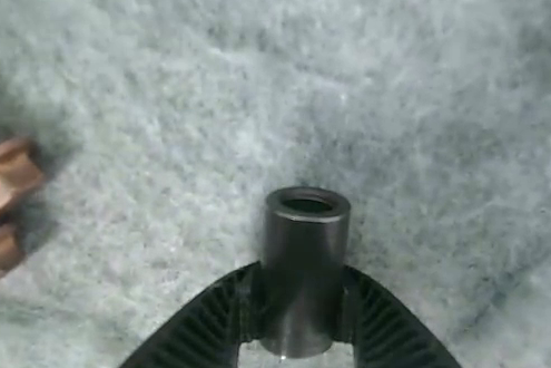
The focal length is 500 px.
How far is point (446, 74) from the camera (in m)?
0.108
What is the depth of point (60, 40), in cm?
10.6
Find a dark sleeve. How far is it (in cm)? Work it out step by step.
Position in the image: (305, 238)
Edge pixels: (302, 357), (305, 186)
Size in the image = √((305 - 302)² + (357 - 186)²) = 171 px
Physical size ≈ 3.7 cm
Depth = focal length × physical size / size in the image = 500 × 3.7 / 171 = 10.8 cm
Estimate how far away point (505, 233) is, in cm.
11.9
